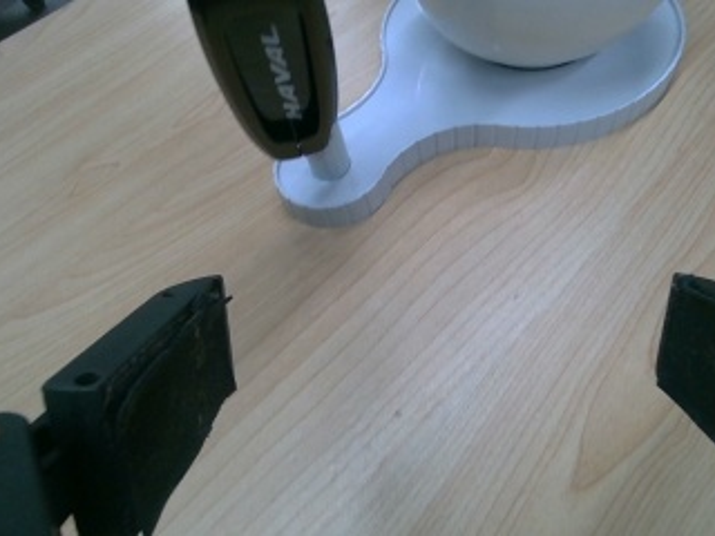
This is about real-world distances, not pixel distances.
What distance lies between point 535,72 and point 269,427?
21.7cm

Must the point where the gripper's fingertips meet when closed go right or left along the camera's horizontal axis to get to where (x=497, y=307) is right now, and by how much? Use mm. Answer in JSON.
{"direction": "right", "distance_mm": 42}

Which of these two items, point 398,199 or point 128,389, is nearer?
point 128,389

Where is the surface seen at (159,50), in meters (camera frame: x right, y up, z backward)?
(-0.134, 0.149, -0.339)

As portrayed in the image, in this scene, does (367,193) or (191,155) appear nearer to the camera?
(367,193)

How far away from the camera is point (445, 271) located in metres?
0.22

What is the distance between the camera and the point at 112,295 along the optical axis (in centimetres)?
24.3

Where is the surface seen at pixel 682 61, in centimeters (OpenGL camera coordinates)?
(18.0, 11.5, -25.5)

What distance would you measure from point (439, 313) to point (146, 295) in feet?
0.46

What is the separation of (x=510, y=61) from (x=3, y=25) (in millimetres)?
1917

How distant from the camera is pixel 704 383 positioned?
0.08 meters

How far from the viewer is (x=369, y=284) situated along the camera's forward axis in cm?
22.0

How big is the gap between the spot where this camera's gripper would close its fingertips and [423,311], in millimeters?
98

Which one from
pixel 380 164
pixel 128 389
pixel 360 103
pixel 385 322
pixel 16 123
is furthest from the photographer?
pixel 16 123

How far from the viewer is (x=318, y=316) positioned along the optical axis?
0.22 m

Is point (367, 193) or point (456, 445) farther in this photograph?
point (367, 193)

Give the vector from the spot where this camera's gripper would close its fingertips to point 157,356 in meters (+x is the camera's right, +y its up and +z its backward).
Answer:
(-0.046, -0.005, 0.041)

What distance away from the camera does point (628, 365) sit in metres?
0.18

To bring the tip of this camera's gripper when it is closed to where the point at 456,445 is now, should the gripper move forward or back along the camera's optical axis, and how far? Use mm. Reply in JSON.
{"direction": "forward", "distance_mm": 67}

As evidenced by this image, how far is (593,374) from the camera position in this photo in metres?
0.18

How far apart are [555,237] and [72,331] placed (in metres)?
0.23

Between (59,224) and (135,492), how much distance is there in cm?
25.1

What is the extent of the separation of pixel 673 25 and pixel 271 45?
0.744 feet

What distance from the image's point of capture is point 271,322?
220mm

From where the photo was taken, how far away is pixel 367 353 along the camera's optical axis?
0.670 feet

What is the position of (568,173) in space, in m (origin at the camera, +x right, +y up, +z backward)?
(0.104, 0.047, -0.231)

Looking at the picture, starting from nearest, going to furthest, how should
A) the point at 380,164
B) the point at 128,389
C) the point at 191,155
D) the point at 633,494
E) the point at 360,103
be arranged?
the point at 128,389 → the point at 633,494 → the point at 380,164 → the point at 360,103 → the point at 191,155
